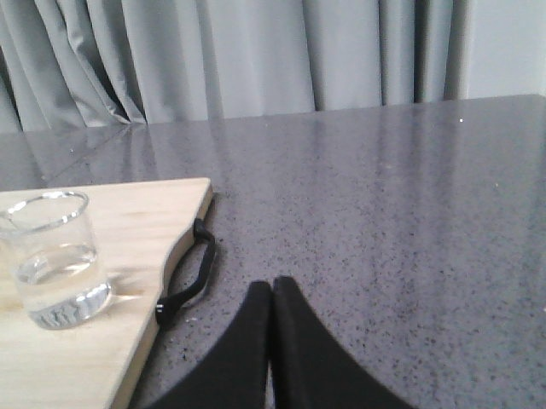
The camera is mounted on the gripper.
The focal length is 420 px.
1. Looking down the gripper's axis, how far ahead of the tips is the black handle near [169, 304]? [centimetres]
Close to 10.7 cm.
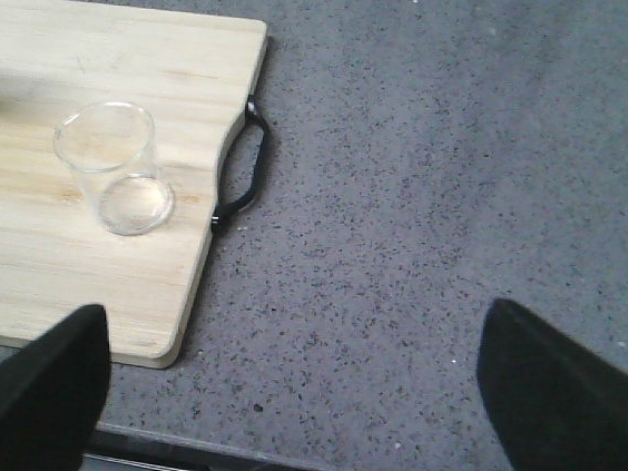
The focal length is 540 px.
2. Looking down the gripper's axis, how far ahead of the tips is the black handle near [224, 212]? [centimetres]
Close to 19.8 cm.
